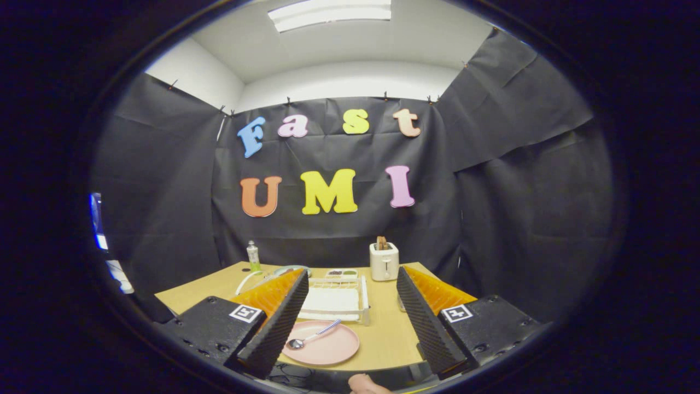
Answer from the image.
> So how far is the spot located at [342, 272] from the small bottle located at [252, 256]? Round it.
Measured point to point, the spot located at [342, 272] and the small bottle located at [252, 256] are 48 centimeters apart.
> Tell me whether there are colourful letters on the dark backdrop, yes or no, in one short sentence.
Yes, there are colourful letters on the dark backdrop.
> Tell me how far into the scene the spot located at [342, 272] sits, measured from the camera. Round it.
The camera is separated from the spot located at [342, 272] by 85 centimeters.
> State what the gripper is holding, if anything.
The gripper is open and isn't holding anything.
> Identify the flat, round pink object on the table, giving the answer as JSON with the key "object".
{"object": "plate"}
